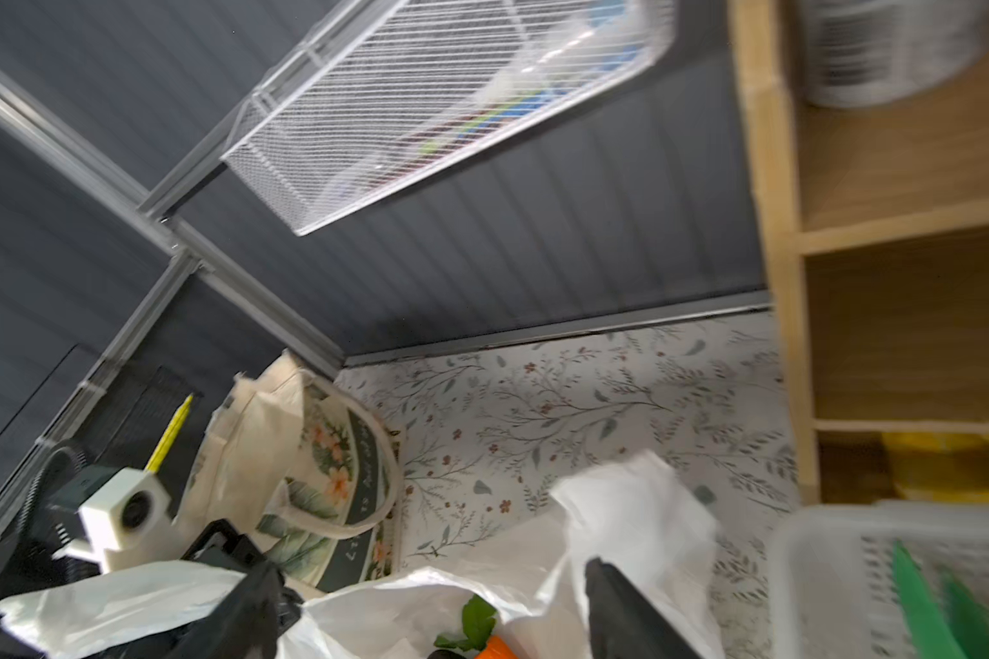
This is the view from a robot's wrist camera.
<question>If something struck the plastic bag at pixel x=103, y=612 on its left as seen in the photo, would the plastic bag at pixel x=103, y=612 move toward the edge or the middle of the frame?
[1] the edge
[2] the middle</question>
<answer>2</answer>
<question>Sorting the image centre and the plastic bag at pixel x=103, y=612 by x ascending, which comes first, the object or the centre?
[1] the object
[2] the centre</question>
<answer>1</answer>
